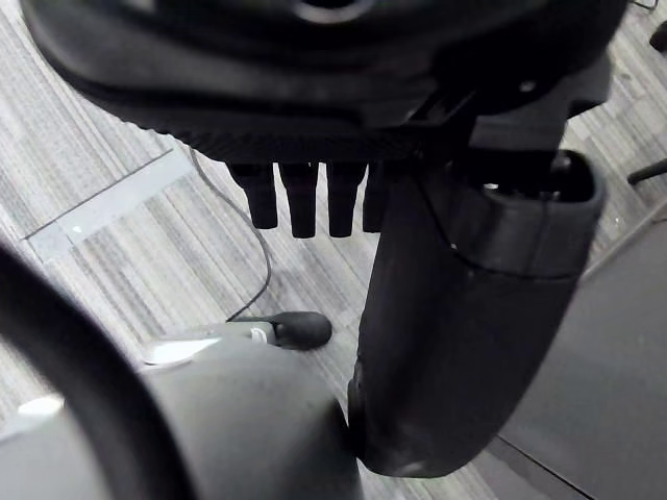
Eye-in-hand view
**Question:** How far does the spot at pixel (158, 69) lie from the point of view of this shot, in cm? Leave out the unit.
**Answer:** 4.5

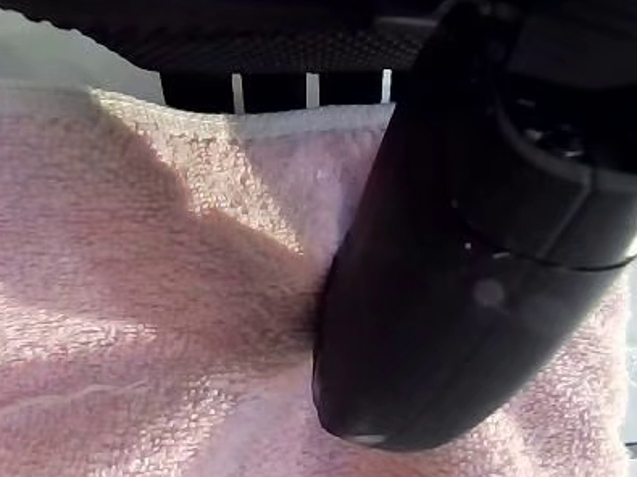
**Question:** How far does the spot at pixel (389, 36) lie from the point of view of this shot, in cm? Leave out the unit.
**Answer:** 6.3

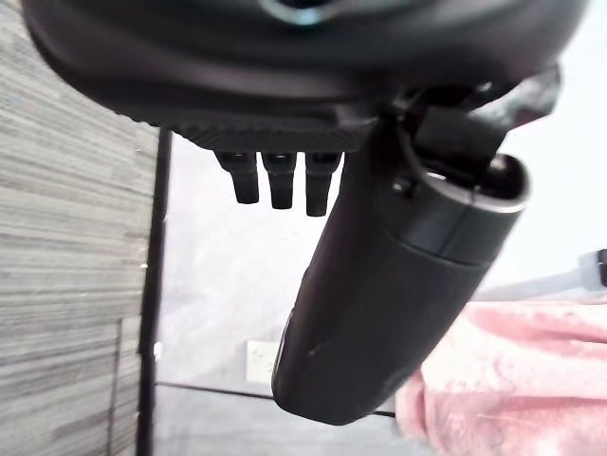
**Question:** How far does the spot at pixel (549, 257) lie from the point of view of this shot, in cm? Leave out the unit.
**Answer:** 50.9

